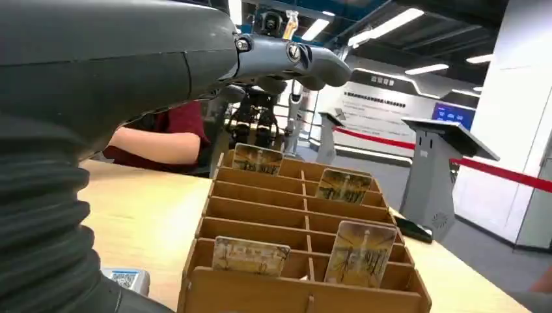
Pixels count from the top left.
How far from the camera would you say the rack at (299, 261) is? Use centimeters. Return JSON.

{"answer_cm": 22.9}

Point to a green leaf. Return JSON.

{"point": null}

what depth is the spot at (301, 285) at
Use centimeters. Return JSON.

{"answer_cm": 20.6}

How long would a straight line from the spot at (291, 240) to the spot at (268, 199) be? Use centimeters. Return JSON.

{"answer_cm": 5.3}

